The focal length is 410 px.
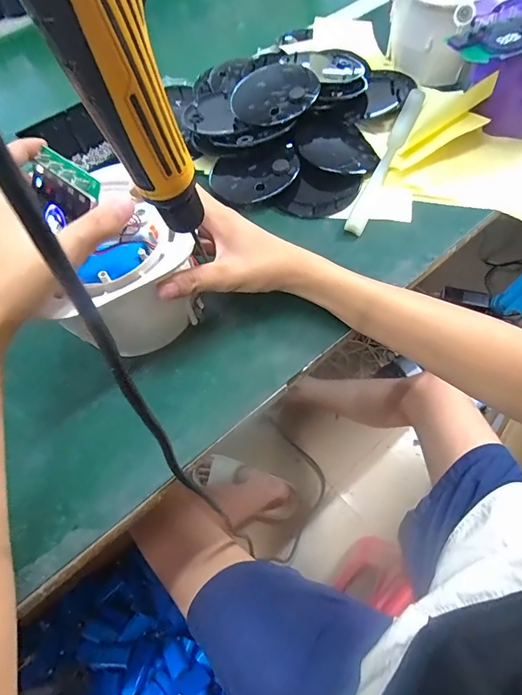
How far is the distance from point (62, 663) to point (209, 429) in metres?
0.69

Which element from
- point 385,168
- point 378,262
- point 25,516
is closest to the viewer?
point 25,516

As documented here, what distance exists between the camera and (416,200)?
0.43 meters

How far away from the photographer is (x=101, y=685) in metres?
0.70

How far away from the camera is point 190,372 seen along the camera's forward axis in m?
0.36

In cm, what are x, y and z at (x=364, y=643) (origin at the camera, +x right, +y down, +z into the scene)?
(11.4, 32.6, 44.5)

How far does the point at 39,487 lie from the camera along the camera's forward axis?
0.32m

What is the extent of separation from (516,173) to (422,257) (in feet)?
0.55

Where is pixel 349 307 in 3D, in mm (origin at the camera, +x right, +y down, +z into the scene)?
(73, -33, 336)

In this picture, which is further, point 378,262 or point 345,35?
point 345,35

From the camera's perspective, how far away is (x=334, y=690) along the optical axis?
41.4 cm

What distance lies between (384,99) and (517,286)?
88.8 cm

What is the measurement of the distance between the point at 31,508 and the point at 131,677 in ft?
2.01

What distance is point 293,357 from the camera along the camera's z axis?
350mm

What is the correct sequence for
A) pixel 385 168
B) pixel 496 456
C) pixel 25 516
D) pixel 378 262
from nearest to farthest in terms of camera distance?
pixel 25 516
pixel 378 262
pixel 385 168
pixel 496 456

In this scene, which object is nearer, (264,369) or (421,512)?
(264,369)

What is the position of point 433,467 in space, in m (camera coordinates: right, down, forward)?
(0.280, 0.194, 0.657)

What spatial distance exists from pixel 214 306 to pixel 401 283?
0.593 ft

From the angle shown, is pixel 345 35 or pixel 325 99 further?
pixel 345 35

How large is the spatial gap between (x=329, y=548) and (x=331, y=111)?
91.0 cm

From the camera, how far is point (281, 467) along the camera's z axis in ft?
3.40

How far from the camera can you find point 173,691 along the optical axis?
26.62 inches

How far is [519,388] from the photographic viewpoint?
29.4 cm
